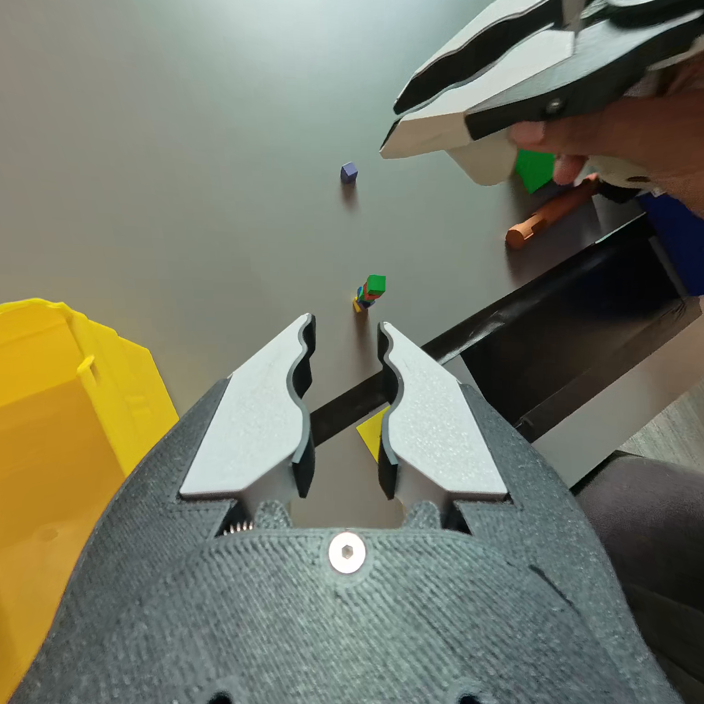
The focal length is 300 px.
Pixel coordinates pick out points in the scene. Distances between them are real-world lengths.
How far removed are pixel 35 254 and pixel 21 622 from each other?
0.772 feet

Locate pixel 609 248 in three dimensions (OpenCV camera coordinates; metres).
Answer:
(0.264, -0.106, 0.302)

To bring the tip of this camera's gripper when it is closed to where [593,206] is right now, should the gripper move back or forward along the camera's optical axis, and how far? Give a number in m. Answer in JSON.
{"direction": "forward", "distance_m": 0.150}

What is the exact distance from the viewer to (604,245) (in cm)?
30.1

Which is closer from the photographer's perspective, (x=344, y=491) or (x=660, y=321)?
(x=344, y=491)

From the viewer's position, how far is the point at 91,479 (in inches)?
7.70

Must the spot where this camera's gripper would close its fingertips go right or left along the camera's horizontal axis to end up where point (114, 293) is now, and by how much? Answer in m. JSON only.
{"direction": "left", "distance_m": 0.170}

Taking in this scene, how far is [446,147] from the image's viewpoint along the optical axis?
160 millimetres

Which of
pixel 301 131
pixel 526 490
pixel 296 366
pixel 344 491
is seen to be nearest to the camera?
pixel 526 490

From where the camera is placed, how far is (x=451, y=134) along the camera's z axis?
0.151 m

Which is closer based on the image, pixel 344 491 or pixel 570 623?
pixel 570 623

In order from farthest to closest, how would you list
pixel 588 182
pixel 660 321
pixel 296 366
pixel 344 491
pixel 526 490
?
pixel 660 321 → pixel 588 182 → pixel 344 491 → pixel 296 366 → pixel 526 490

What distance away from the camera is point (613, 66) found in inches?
4.05

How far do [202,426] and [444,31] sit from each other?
413mm

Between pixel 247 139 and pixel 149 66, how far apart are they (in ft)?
0.293

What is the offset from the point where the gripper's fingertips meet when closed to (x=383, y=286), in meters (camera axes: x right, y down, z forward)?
(0.020, -0.027, 0.035)

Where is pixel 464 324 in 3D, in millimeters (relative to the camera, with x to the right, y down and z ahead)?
(100, -25, 264)

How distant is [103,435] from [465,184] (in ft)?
1.168

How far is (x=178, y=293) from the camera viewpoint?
221 mm

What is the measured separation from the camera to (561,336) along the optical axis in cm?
28.2

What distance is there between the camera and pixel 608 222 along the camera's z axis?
305mm

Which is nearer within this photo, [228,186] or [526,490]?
[526,490]

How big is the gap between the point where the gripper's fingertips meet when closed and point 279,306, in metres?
0.102

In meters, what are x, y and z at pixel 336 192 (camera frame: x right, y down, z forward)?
(-0.014, -0.136, 0.252)

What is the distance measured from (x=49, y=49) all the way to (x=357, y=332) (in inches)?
12.19

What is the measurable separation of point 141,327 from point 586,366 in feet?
1.264

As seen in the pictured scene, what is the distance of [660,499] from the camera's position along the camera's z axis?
236 mm
